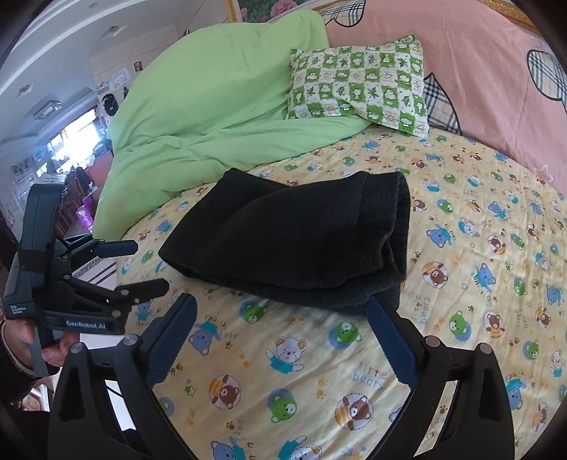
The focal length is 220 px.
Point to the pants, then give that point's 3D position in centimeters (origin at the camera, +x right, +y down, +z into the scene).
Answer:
(294,241), at (1.0, 0.6, 16.8)

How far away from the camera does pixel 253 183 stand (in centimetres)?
26.1

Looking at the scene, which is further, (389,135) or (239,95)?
(239,95)

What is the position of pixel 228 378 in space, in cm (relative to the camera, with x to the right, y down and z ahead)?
(-4.5, 12.1, 14.8)

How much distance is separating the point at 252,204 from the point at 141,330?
19.6cm

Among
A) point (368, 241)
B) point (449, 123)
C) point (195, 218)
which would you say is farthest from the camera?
point (449, 123)

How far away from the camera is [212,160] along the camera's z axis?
1.340 ft

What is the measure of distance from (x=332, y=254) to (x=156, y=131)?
57.5 cm

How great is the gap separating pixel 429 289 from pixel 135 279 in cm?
36.3

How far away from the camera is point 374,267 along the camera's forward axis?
0.437ft

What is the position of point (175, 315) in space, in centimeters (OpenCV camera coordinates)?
(-4.8, 3.7, 8.5)

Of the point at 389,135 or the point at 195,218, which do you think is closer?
the point at 195,218

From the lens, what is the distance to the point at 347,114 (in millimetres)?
423

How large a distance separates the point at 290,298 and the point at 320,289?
0.025 meters

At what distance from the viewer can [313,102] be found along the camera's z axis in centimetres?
42.0

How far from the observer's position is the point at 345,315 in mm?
177

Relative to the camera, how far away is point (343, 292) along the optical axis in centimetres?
14.4

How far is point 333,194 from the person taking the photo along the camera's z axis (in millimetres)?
169
